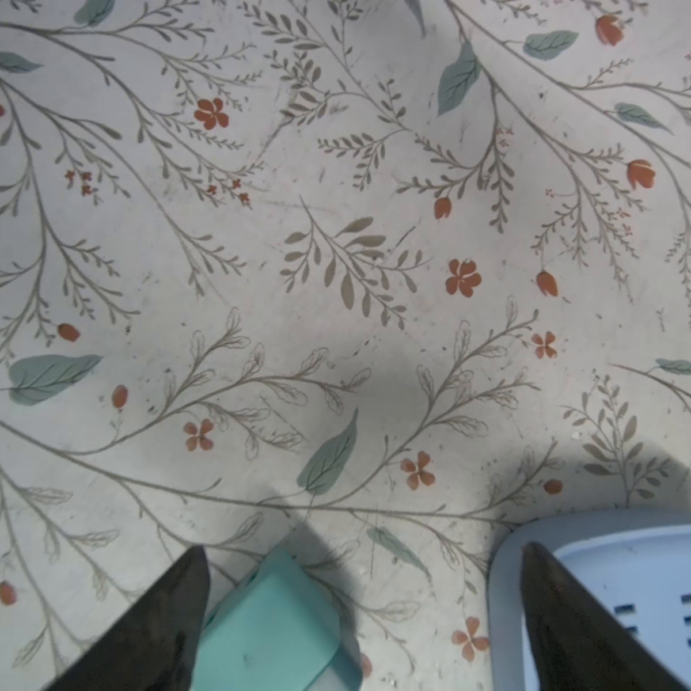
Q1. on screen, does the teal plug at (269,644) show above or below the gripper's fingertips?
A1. below

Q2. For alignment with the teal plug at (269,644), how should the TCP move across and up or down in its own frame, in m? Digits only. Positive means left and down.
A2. [0.029, 0.047]

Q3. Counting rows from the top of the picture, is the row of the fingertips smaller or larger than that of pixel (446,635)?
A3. smaller

